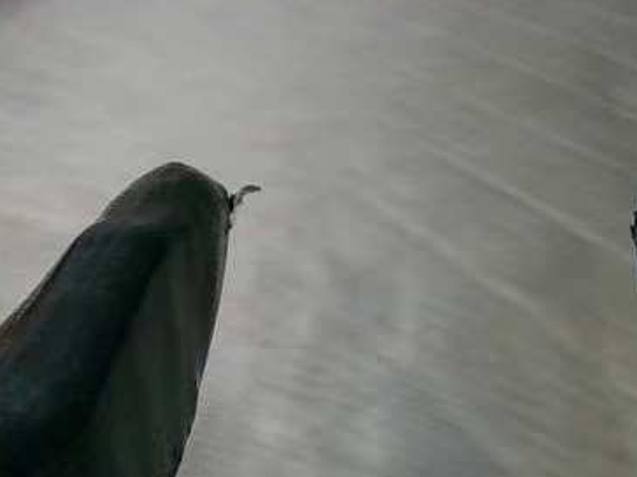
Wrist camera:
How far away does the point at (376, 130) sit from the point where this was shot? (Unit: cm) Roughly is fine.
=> 58 cm.
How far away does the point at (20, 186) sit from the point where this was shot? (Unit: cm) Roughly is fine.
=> 58 cm.
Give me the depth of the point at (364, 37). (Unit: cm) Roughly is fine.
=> 75 cm.
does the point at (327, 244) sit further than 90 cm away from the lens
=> No.
